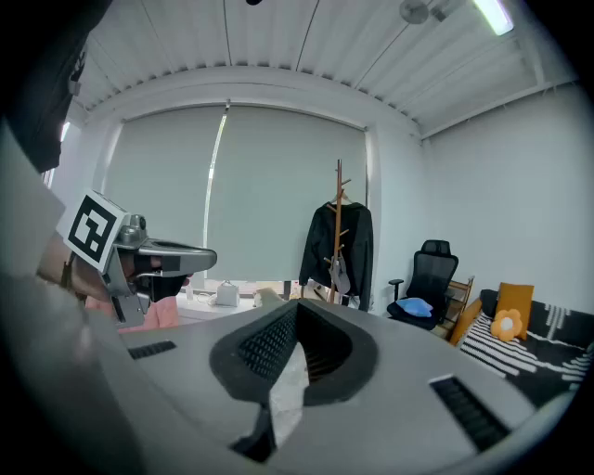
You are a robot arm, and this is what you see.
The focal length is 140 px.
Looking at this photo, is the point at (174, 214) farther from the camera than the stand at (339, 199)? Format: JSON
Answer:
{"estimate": true}
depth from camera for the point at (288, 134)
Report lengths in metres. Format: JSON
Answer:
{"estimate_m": 1.48}
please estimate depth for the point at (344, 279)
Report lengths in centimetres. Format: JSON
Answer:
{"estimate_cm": 99}
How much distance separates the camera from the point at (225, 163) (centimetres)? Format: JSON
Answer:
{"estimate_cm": 135}
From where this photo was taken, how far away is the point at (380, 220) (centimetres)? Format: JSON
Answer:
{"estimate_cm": 150}
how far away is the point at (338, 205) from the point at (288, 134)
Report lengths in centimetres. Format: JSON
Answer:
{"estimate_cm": 116}
